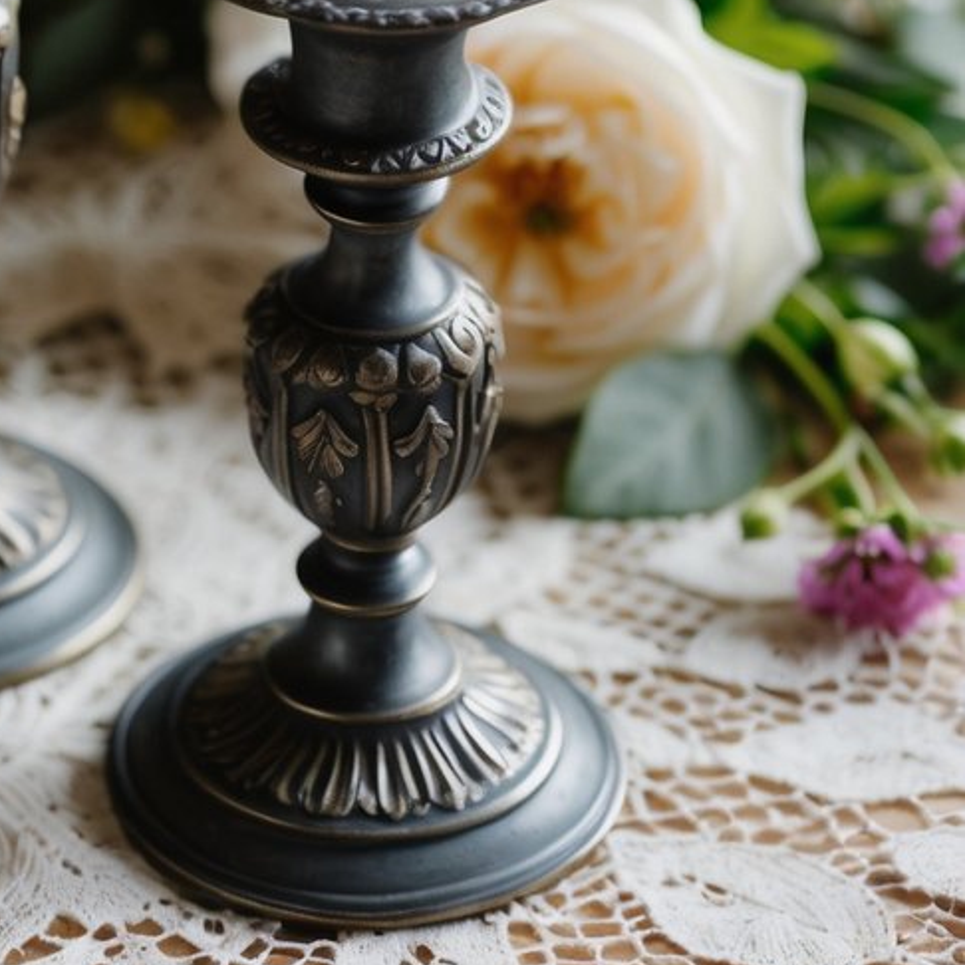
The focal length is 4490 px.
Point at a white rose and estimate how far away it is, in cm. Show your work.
Position in the image: (608, 179)
Edges: (217, 0), (801, 271)
Span in pixels = √((801 − 217)² + (271 − 0)²) = 644 px
Physical span ≈ 10.6 cm
Distance from the camera = focal length × physical span ÷ span in pixels = 4490 × 10.6 ÷ 644 = 73.9 cm
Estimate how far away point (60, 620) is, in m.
0.708
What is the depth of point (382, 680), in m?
0.663
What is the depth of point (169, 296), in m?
0.792
